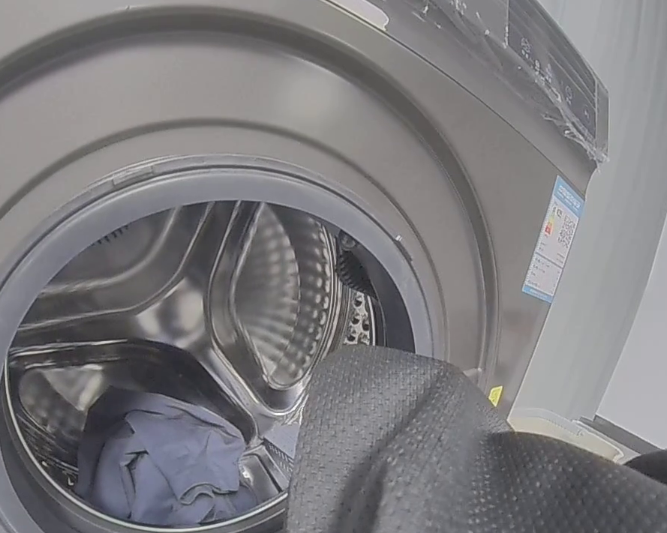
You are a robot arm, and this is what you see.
The 3D distance between point (x=323, y=312) and point (x=57, y=153) comes to 47.4 centimeters.
As the crow flies, point (x=453, y=67) to point (x=272, y=175) is 13.7 centimeters.
Point (x=289, y=193) sits 21.2 centimeters from the camera.
